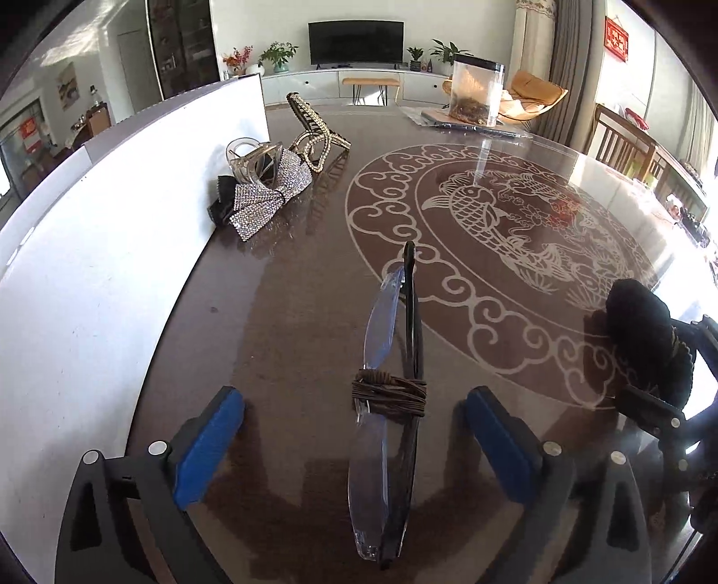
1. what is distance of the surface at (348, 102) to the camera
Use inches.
Approximately 82.2 in
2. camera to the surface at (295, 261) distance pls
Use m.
Approximately 0.166 m
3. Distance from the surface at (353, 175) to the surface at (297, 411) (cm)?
Approximately 20.4 cm
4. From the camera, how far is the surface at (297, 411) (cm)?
Approximately 11.4 cm
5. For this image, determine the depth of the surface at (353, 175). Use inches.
Approximately 9.0 in
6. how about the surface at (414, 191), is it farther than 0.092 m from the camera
Yep
